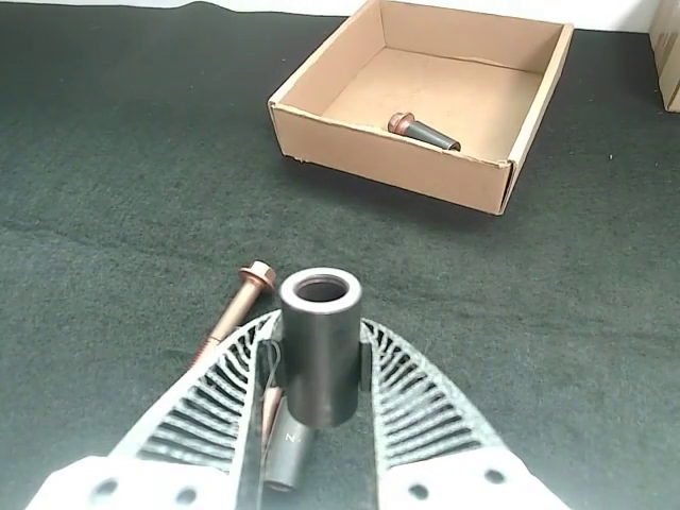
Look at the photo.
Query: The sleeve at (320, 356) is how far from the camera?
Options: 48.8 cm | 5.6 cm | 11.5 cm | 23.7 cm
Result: 11.5 cm
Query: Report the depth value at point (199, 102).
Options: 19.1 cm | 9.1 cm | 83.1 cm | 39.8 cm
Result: 39.8 cm
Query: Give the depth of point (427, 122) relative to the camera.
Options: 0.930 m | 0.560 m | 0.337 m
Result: 0.337 m
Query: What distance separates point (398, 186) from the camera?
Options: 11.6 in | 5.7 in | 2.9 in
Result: 11.6 in
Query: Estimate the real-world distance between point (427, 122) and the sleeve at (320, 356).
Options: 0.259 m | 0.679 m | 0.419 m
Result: 0.259 m
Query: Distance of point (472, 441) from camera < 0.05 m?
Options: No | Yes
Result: No
